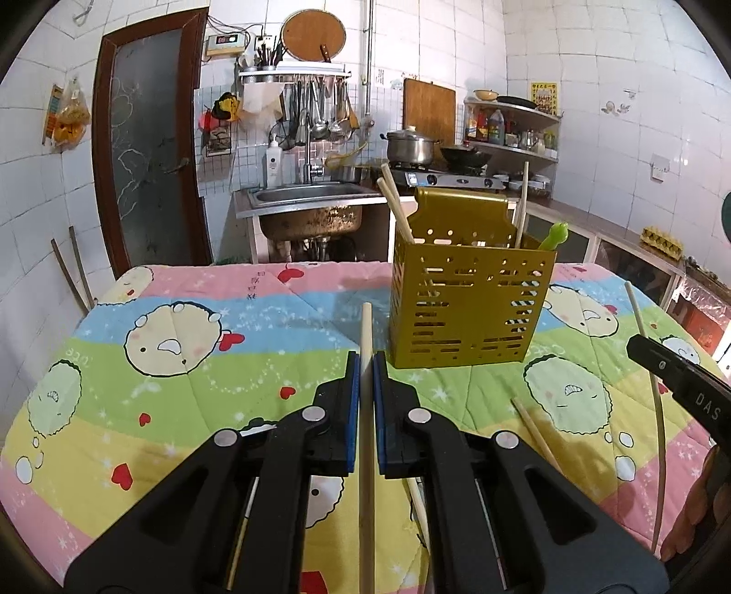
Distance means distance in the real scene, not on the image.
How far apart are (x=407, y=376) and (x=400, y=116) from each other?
1711 millimetres

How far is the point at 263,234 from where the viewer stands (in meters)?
1.016

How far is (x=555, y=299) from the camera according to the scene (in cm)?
38.0

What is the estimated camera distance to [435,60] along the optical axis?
1.400m

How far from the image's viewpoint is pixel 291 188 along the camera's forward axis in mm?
1280

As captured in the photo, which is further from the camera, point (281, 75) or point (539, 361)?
point (281, 75)

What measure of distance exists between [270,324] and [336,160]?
4.424 feet

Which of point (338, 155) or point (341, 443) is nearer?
point (341, 443)

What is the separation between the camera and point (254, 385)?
241 millimetres

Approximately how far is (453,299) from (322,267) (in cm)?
25.7

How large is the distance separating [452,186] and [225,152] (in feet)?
3.605

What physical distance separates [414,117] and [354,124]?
452 millimetres

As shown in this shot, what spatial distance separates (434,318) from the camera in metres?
0.249

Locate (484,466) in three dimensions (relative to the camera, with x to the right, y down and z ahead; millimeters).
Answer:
(31, 46, 59)

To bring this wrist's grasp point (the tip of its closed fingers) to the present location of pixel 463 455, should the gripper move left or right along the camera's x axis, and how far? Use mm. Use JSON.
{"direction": "right", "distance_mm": 24}

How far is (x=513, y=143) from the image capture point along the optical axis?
5.302ft

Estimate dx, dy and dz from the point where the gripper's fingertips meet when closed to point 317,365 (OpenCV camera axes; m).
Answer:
(-0.046, 0.038, 0.137)

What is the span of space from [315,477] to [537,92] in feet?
8.375

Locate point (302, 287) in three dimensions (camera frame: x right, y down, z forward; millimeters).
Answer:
(-89, -5, 392)

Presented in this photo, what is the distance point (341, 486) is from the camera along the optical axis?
164mm

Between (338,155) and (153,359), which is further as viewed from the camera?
(338,155)

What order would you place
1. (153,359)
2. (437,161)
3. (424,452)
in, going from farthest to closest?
(437,161) → (153,359) → (424,452)

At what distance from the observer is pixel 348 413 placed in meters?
0.079

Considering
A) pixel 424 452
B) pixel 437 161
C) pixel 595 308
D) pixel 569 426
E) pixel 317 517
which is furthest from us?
pixel 437 161

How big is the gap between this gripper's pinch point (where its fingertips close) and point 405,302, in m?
0.120

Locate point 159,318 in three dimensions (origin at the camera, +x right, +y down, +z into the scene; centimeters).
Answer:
(-27.8, 3.7, 30.7)

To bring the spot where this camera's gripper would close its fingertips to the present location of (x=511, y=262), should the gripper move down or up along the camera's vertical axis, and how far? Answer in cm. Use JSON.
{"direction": "up", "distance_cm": 5.9}
